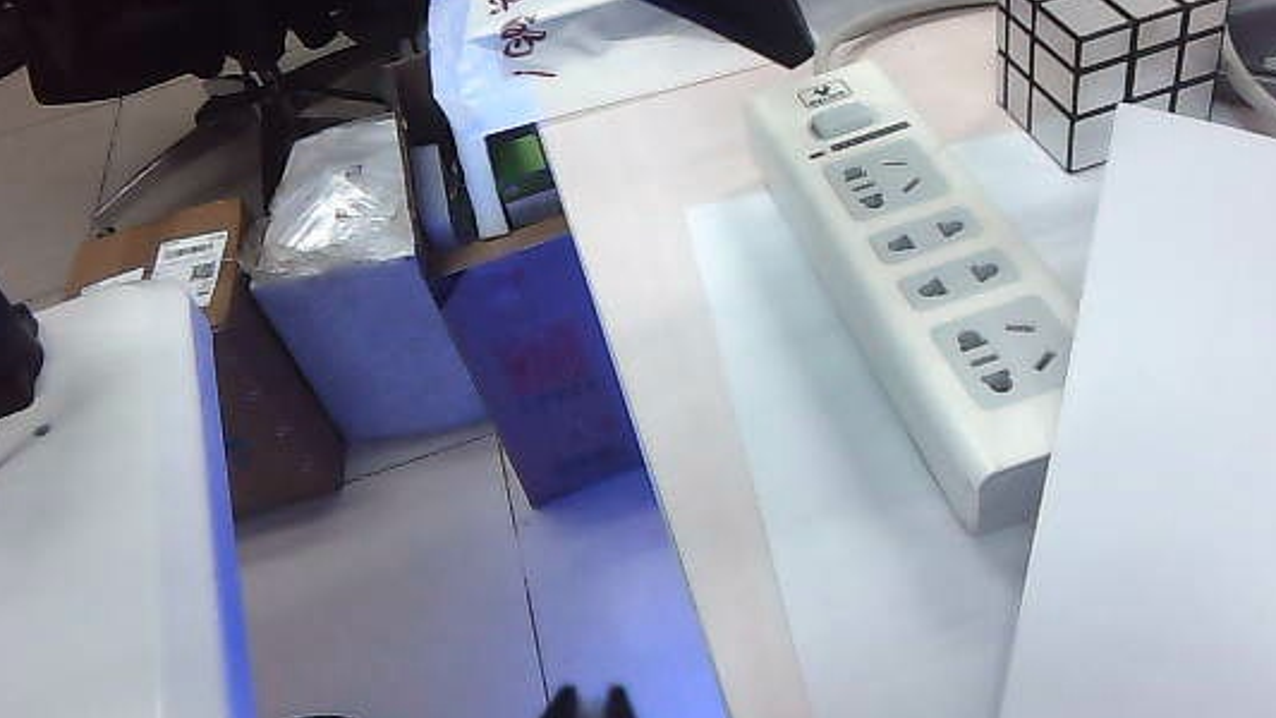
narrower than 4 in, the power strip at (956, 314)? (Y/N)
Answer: Y
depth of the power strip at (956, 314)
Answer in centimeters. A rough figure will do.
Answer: 32
